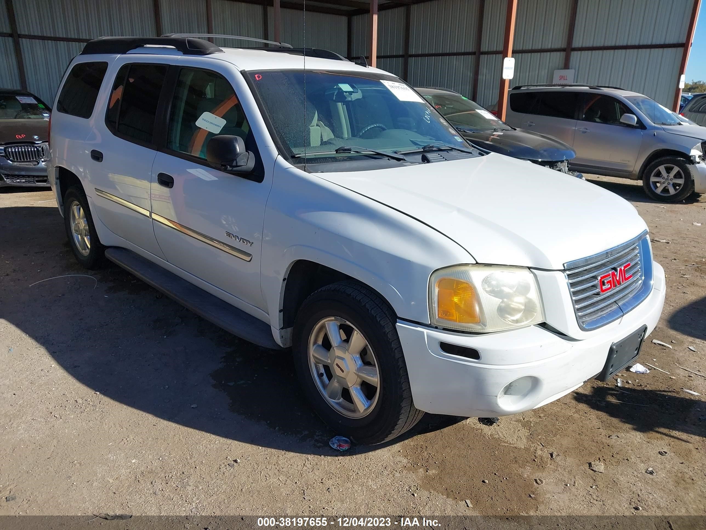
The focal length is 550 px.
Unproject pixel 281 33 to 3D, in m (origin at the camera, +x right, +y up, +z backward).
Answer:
(-2.71, 8.76, -20.67)

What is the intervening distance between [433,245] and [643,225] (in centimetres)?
152

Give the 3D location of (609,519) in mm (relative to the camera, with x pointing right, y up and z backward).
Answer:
(1133, -1126, -2410)

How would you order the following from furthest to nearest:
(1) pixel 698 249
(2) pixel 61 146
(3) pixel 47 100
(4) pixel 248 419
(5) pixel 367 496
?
(3) pixel 47 100
(1) pixel 698 249
(2) pixel 61 146
(4) pixel 248 419
(5) pixel 367 496

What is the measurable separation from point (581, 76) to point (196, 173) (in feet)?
55.6

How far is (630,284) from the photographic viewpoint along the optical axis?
9.33 ft

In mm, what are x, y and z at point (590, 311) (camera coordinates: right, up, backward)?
(1089, -212, -2504)

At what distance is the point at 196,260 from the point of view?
11.8ft

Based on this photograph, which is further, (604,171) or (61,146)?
(604,171)

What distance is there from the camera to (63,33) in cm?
1612

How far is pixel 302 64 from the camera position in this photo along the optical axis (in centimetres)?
360

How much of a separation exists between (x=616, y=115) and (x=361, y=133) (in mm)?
8247

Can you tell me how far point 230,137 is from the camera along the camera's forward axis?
2.92 m

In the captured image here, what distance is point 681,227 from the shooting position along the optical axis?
25.0 ft

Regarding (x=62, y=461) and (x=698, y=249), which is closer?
(x=62, y=461)

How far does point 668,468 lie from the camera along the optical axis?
2.74 m

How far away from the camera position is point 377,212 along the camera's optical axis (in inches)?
99.0

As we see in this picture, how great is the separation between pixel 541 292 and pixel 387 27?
22.9 meters

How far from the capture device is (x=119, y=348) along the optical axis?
3836 millimetres

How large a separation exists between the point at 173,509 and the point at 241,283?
1.29 meters

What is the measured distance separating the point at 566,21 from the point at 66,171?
16763 millimetres

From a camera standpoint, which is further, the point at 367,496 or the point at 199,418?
the point at 199,418

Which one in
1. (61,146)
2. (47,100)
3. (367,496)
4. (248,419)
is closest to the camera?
(367,496)
